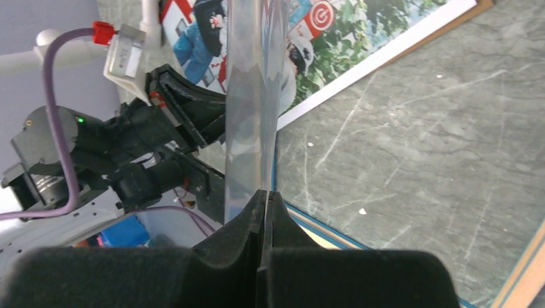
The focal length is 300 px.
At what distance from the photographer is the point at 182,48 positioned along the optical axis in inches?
19.74

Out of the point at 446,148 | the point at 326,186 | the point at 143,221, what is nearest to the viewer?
the point at 446,148

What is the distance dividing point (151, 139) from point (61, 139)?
0.309ft

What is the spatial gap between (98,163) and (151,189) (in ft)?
0.851

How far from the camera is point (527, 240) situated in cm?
25.8

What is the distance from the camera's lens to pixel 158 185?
23.71 inches

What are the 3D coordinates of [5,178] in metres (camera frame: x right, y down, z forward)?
(-0.301, 0.028, 0.344)

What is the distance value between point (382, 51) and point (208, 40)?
10.51 inches

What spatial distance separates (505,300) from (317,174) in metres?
0.237

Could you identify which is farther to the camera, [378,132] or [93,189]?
[93,189]

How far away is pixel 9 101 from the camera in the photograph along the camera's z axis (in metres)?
0.639

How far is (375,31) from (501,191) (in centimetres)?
18.3

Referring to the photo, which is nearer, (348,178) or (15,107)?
(348,178)

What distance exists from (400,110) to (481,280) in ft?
0.633

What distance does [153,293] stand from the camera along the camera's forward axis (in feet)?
0.100

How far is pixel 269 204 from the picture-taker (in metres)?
0.119

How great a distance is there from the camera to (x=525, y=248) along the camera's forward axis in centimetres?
26.1

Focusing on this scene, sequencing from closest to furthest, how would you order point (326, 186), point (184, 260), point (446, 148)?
point (184, 260), point (446, 148), point (326, 186)

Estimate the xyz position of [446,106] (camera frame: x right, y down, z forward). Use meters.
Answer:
(0.156, -0.042, 0.266)

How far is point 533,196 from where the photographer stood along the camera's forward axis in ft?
0.800

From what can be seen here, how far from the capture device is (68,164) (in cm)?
28.6

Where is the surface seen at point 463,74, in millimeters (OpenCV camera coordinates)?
(160, -67, 248)

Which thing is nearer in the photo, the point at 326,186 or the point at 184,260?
the point at 184,260
